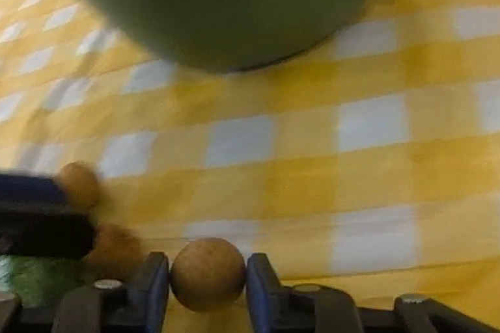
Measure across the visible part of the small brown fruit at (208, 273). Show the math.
Real span ≈ 2.1 cm
Edges: (208, 237), (208, 311)
Span in pixels = 311 - 237 = 74 px
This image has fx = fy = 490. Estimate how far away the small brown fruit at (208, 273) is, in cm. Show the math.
Depth = focal length × real span / span in pixels = 490 × 2.1 / 74 = 13.9 cm
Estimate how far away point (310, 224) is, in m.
0.185
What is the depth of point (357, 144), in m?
0.200
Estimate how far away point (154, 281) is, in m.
0.116
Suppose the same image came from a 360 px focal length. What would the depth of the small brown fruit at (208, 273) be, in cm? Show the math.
Depth = focal length × real span / span in pixels = 360 × 2.1 / 74 = 10.2 cm
